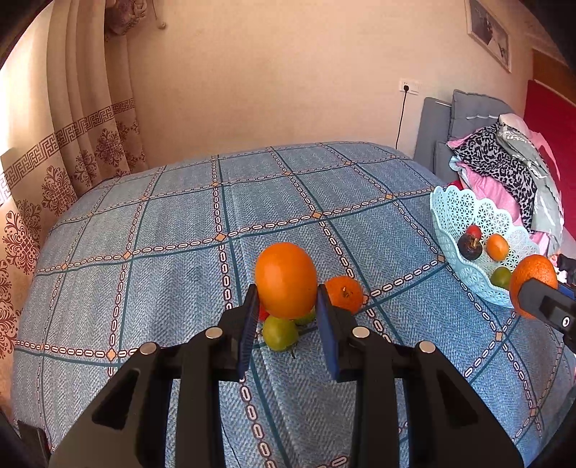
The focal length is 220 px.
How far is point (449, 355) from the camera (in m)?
0.145
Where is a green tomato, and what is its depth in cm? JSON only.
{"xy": [280, 333], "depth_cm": 15.6}
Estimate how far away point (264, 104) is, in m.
0.954
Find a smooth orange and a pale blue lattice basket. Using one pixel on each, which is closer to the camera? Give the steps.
Smooth orange: at (284, 273), depth ≈ 11.1 cm
Pale blue lattice basket: at (454, 208), depth ≈ 26.1 cm
Depths: 11.1 < 26.1
Closer to the camera: smooth orange
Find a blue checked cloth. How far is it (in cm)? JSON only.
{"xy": [151, 255], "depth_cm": 23.0}
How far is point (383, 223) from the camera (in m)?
0.278
